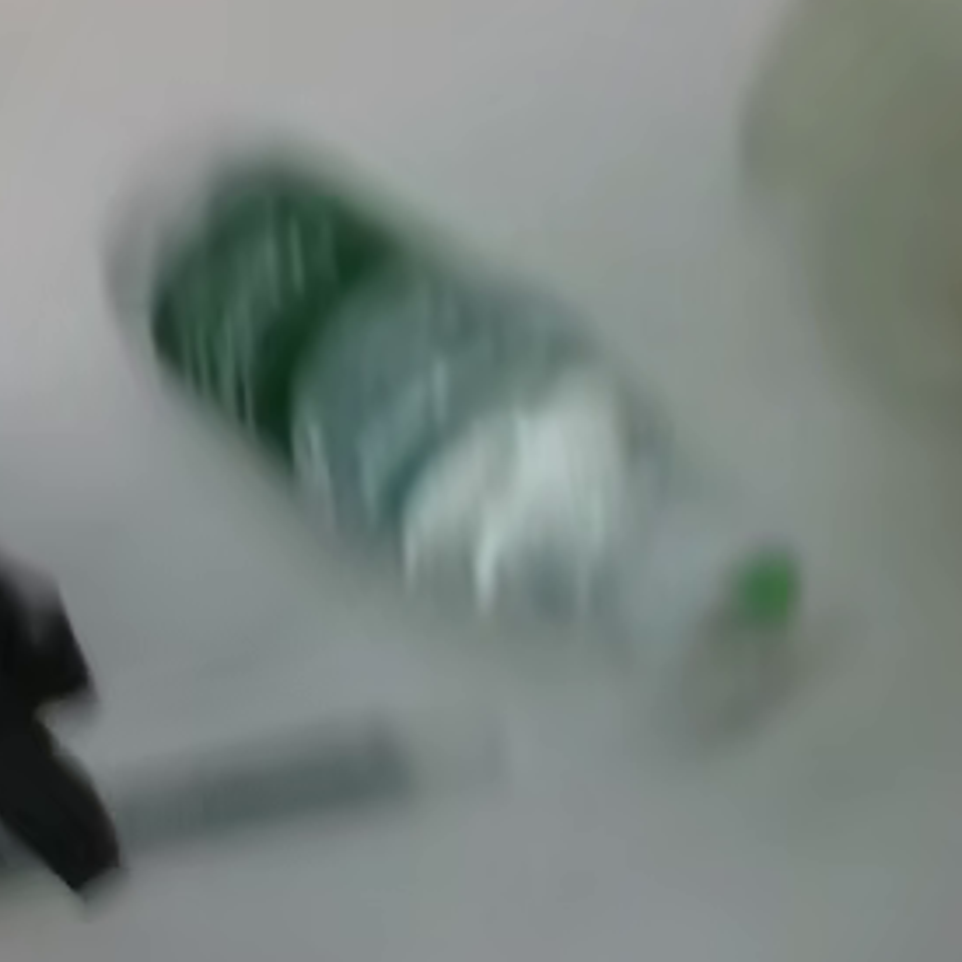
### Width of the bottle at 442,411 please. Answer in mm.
Probably around 55mm.

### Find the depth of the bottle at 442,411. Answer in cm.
38.7cm or so.

